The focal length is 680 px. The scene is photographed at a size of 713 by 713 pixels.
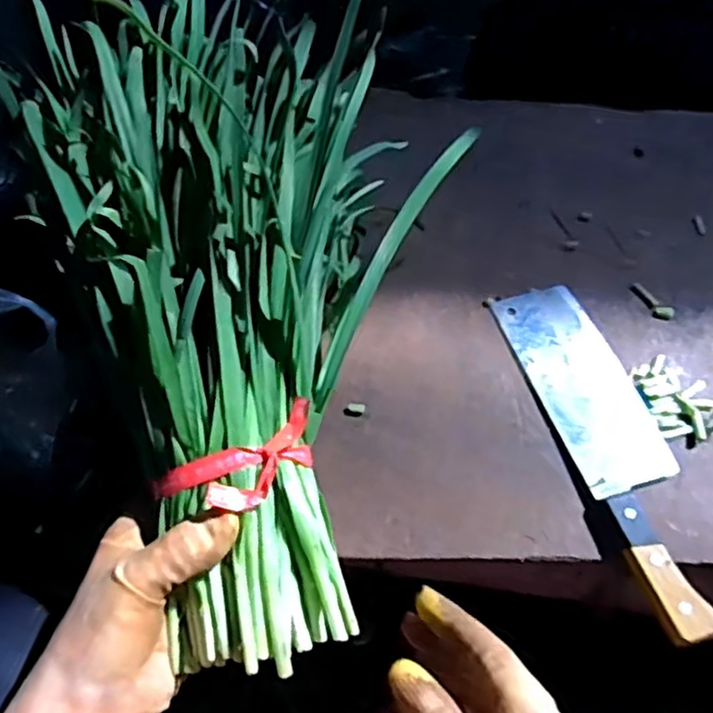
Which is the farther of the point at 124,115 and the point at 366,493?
the point at 366,493

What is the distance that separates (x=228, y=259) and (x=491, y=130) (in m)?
0.40

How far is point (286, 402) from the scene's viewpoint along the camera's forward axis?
358 mm

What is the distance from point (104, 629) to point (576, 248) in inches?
18.73

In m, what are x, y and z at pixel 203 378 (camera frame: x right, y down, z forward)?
(-0.079, 0.011, 0.343)

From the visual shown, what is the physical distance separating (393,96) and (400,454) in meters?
0.39

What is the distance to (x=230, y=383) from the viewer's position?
34.2cm

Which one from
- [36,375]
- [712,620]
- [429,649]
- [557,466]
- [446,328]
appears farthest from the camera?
[36,375]

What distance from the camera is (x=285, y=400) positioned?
0.36 meters

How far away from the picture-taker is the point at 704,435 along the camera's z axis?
0.52m

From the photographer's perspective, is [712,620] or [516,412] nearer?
[712,620]

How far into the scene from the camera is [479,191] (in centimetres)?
62.3

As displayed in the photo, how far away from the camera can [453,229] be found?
23.70 inches

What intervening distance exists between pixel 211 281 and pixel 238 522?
12.1 cm

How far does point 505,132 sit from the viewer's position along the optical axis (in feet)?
2.18

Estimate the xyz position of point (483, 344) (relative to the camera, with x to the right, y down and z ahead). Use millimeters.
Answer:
(100, -10, 556)

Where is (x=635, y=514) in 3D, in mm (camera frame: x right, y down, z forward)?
(185, 106, 481)

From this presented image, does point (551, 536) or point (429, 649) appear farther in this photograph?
point (551, 536)

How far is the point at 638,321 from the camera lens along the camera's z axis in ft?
1.88

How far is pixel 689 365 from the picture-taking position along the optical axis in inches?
21.74

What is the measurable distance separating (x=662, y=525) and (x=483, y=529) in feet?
0.41

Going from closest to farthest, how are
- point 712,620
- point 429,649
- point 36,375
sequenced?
point 429,649
point 712,620
point 36,375

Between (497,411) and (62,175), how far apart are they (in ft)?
1.14
